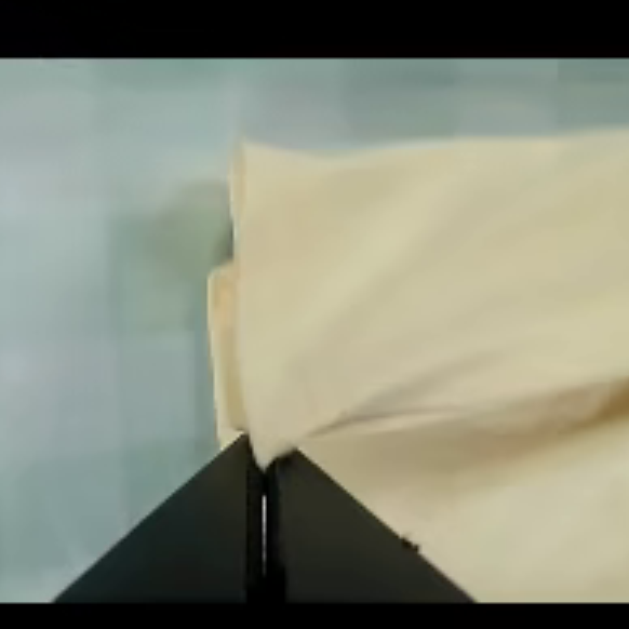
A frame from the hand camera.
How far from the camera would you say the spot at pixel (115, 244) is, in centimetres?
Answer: roughly 22.8 cm
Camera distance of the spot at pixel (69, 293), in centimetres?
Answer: roughly 22.6 cm
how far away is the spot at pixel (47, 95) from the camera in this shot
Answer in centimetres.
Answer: roughly 21.4 cm
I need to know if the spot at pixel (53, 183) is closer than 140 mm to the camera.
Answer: no
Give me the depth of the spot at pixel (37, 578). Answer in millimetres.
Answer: roughly 239 mm
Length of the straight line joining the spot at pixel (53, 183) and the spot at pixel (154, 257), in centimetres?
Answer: roughly 3.5 cm
